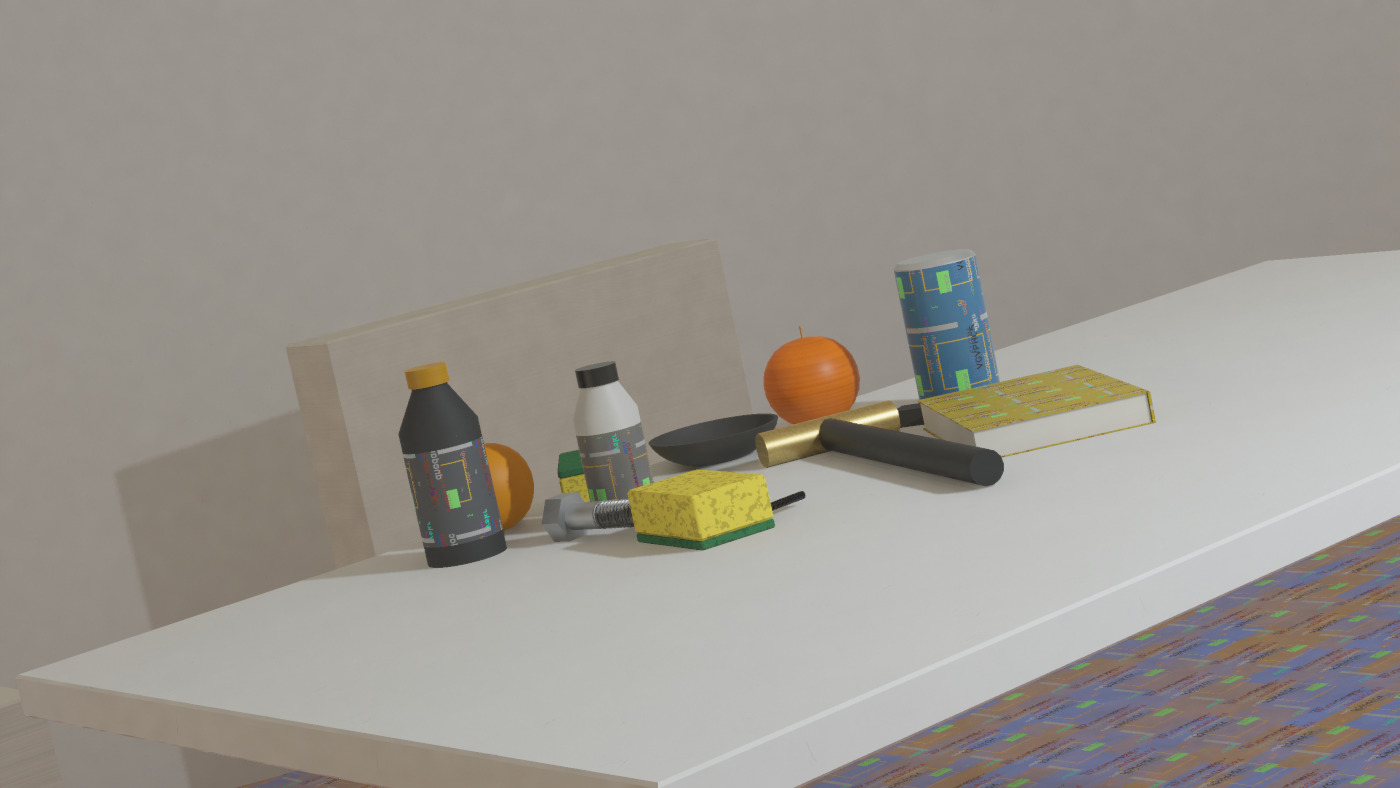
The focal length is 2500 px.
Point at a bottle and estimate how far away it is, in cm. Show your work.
Pixel: (448, 472)
Endpoints: (424, 365), (469, 562)
Span in pixels = √((469 − 424)² + (562 − 365)²) = 202 px
Physical span ≈ 14.3 cm
Distance = focal length × physical span ÷ span in pixels = 2500 × 14.3 ÷ 202 = 177.0 cm
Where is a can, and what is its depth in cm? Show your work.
Pixel: (946, 322)
Endpoints: (906, 330), (986, 314)
Span in pixels = √((986 − 906)² + (330 − 314)²) = 82 px
Physical span ≈ 6.4 cm
Distance = focal length × physical span ÷ span in pixels = 2500 × 6.4 ÷ 82 = 195.1 cm
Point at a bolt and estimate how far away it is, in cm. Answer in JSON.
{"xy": [583, 516], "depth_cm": 175.5}
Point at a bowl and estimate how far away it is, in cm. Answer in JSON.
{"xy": [713, 440], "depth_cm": 193.8}
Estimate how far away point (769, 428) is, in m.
1.964
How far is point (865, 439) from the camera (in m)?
1.817
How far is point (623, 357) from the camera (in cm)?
391.6
